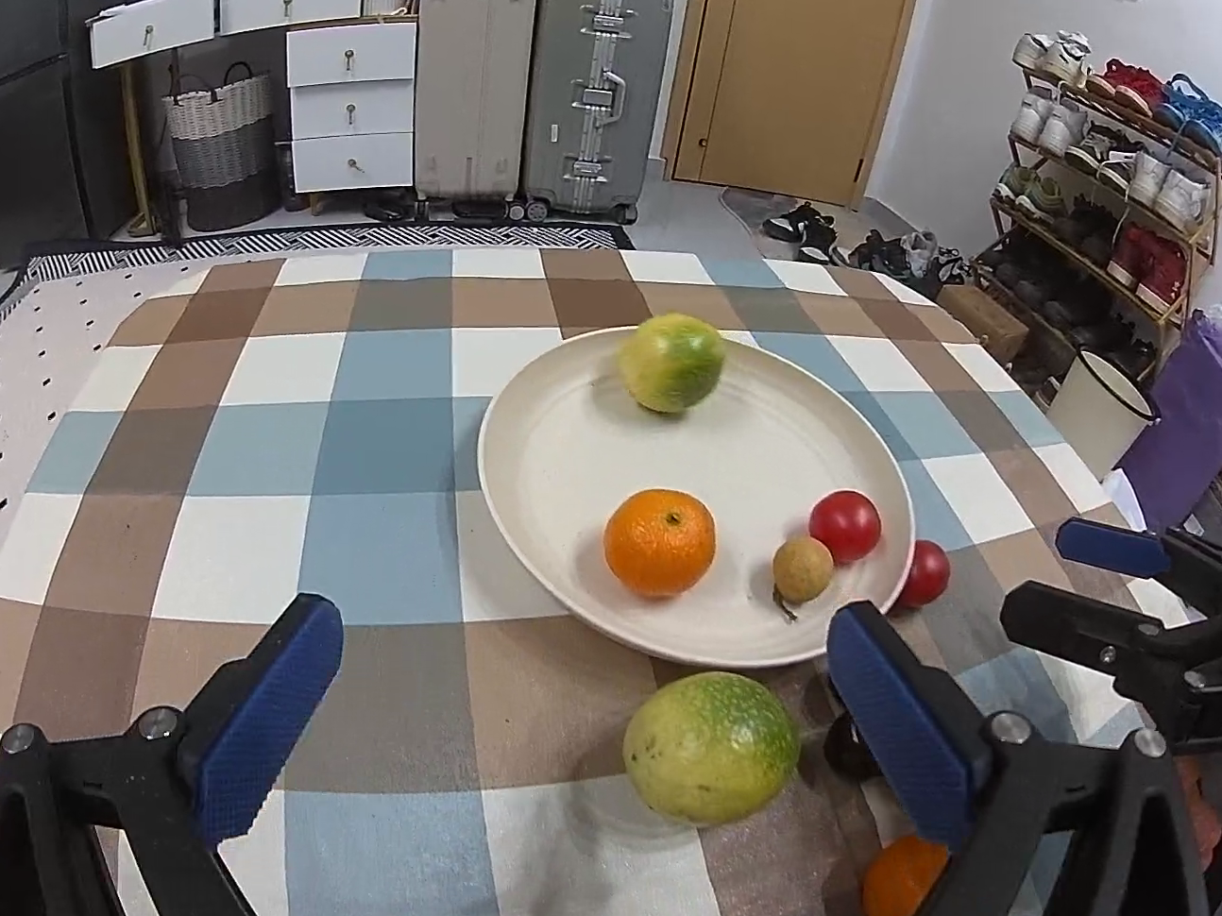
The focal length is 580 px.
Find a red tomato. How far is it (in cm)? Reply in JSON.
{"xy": [845, 525], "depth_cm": 25.2}
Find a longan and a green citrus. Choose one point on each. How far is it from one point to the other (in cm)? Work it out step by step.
Longan: at (803, 568), depth ≈ 23.5 cm
Green citrus: at (672, 362), depth ≈ 30.1 cm
Difference in the image plane ≈ 10.7 cm
Depth difference = 30.1 − 23.5 = 6.6 cm
Distance = √(difference in the image plane² + depth difference²) = √(10.7² + 6.6²) = 12.6 cm
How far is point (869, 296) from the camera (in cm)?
52.2
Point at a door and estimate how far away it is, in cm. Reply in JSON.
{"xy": [798, 10], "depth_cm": 174.4}
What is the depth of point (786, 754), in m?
0.156
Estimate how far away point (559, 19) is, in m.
1.296
